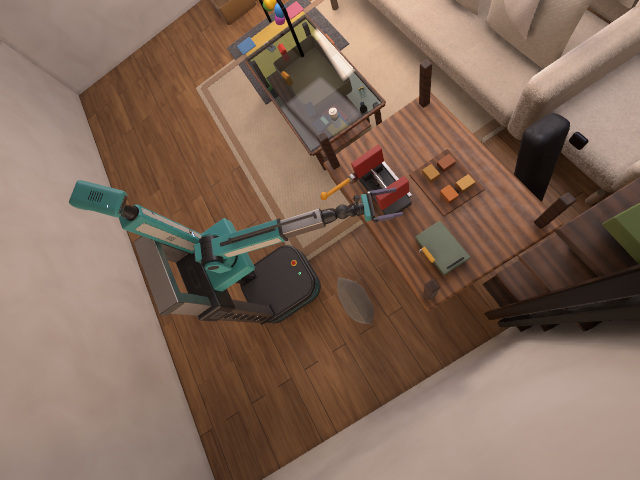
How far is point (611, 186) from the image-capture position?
6.521ft

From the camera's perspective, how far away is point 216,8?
3.910m

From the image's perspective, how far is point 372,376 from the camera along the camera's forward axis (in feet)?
7.966

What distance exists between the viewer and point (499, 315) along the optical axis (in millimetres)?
1910

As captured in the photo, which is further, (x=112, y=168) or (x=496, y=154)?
(x=112, y=168)

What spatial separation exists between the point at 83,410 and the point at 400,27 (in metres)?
3.709

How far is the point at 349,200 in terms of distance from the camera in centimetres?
197.0

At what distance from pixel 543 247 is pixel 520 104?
1.299 metres

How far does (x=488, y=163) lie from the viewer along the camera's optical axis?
5.892ft

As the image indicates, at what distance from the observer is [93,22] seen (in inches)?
149.27

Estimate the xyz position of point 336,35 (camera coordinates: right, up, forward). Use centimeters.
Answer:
(17.1, 211.4, 336.2)

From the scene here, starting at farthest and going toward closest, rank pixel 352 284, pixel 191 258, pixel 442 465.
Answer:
pixel 352 284 > pixel 191 258 > pixel 442 465

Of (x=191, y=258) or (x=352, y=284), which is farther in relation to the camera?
(x=352, y=284)

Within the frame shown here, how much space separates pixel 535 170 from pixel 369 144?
998mm

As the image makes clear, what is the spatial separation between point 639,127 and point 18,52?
5.769 metres

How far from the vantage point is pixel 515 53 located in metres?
2.373

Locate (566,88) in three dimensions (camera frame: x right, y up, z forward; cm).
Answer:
(146.4, 90.0, 193.2)

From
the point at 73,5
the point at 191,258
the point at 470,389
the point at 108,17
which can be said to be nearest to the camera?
the point at 470,389

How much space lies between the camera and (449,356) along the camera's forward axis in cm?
232.5

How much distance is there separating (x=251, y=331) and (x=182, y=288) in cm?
84.4

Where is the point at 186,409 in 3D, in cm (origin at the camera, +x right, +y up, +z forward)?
(-111.5, -141.6, 271.6)

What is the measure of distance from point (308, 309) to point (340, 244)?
1.991ft

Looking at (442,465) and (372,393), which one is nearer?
(442,465)
